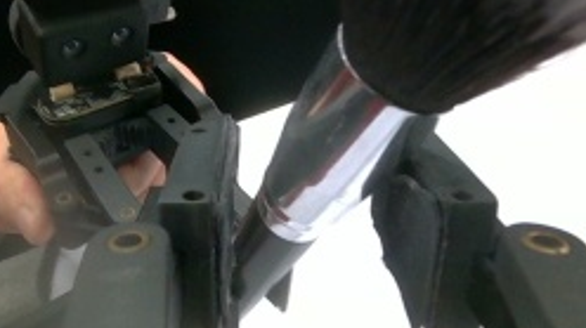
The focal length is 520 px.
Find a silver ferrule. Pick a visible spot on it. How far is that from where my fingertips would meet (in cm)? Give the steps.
Where the fingertips would meet: at (299, 156), depth ~ 11.2 cm
Silver ferrule: at (341, 126), depth ~ 7.8 cm
Ahead = object depth - fingertip depth = 7.8 - 11.2 = -3.4 cm
Right of the fingertips ~ 0.4 cm
Down from the fingertips ~ -0.7 cm
Total distance = sqrt(ahead**2 + right**2 + down**2) = sqrt((-3.4)**2 + 0.4**2 + (-0.7)**2) = 3.5 cm
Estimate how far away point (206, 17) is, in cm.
111.0
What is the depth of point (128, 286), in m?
0.063
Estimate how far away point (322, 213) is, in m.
0.095
